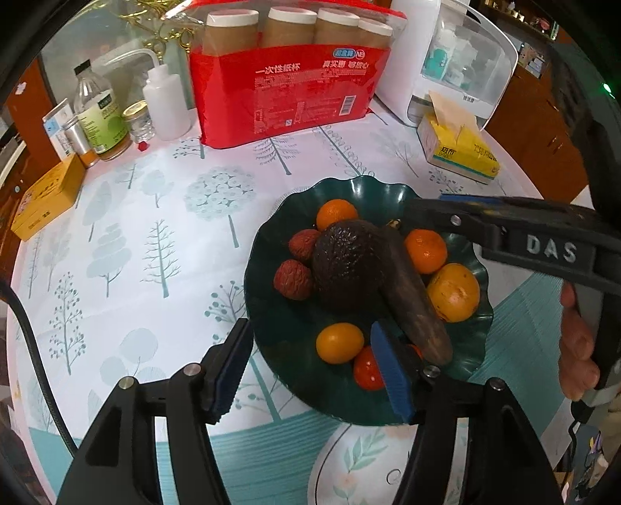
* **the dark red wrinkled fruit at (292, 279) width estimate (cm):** 3.1
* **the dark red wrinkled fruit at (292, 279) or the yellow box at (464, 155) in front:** dark red wrinkled fruit
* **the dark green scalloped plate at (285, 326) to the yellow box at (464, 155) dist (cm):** 34.9
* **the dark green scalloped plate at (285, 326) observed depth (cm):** 17.9
